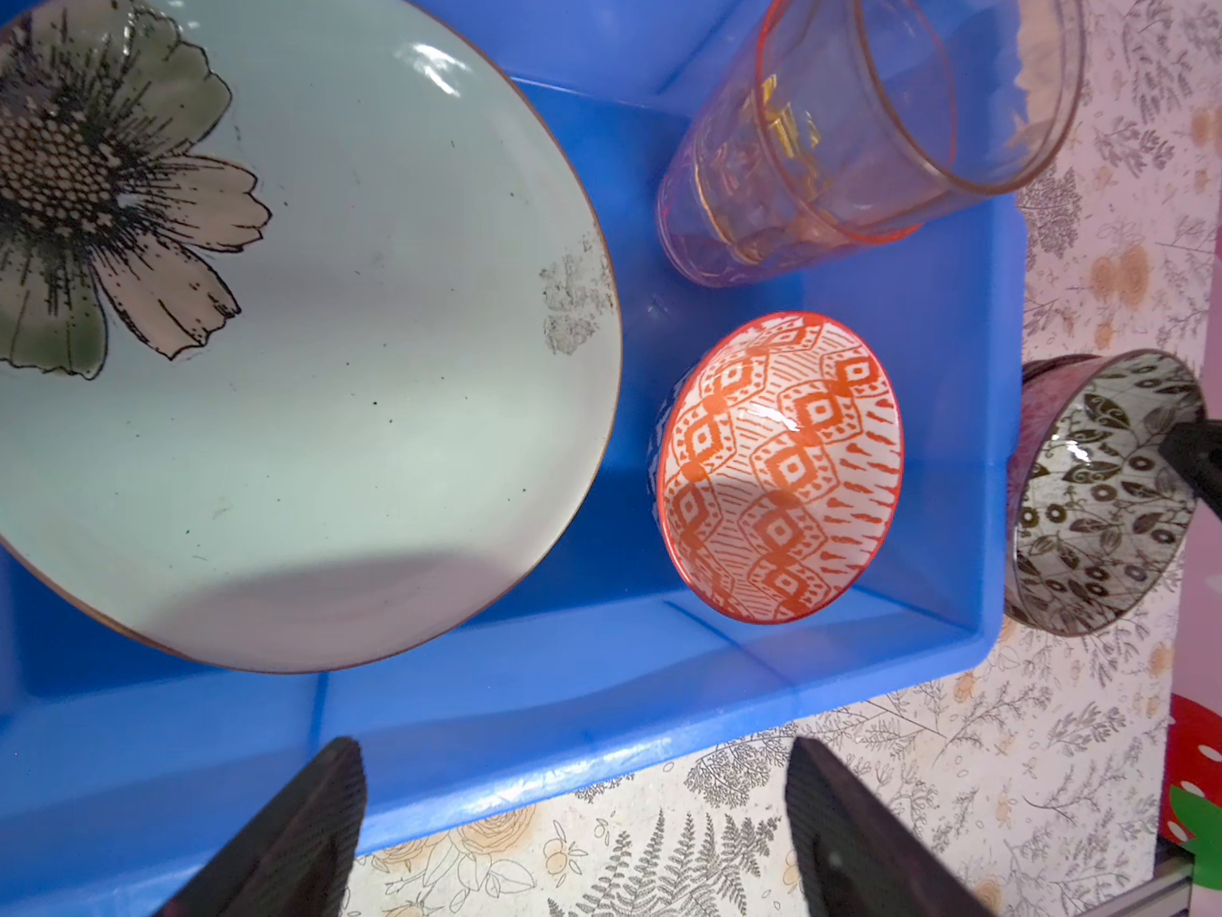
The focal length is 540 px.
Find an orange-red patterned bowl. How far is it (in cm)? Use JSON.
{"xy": [778, 472], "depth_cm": 26.5}
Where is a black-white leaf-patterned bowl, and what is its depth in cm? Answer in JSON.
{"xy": [1104, 505], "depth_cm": 26.7}
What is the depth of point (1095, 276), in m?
0.393
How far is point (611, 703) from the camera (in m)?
0.173
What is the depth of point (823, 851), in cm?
8.9
